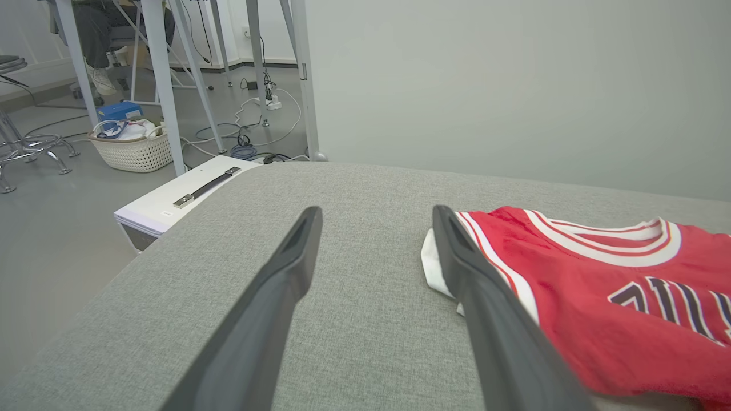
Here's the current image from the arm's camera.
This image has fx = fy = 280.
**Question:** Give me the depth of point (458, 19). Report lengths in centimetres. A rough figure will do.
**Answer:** 49 centimetres

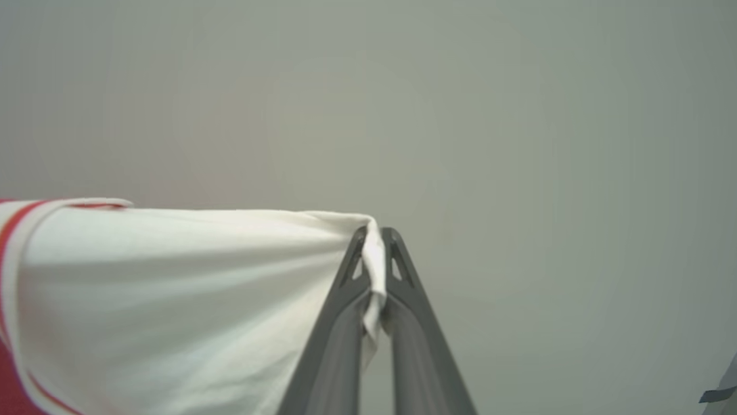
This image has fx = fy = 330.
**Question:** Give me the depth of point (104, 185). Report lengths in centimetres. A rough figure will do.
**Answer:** 25 centimetres

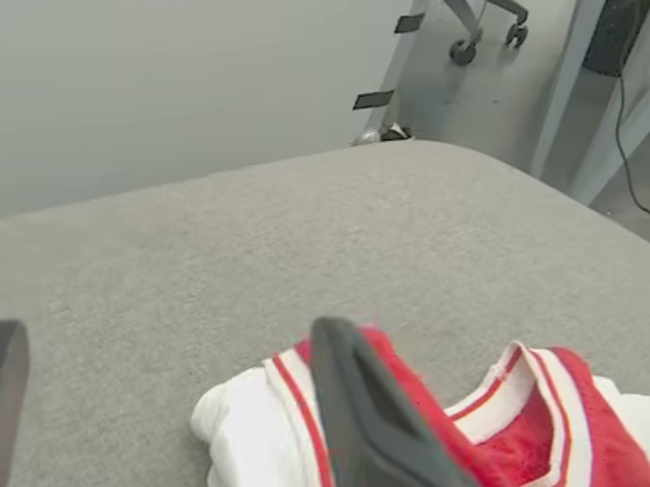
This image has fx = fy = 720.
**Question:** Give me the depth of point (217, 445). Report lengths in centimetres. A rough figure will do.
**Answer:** 25 centimetres

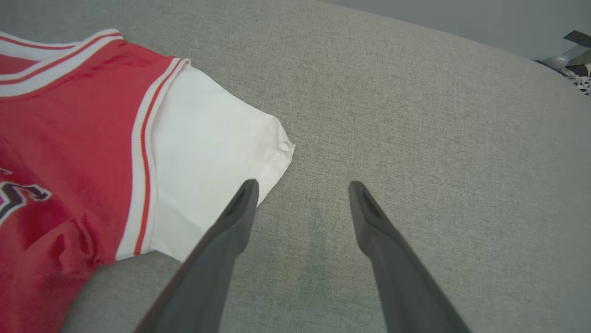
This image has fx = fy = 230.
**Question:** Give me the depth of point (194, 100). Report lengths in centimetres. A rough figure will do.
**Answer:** 18 centimetres

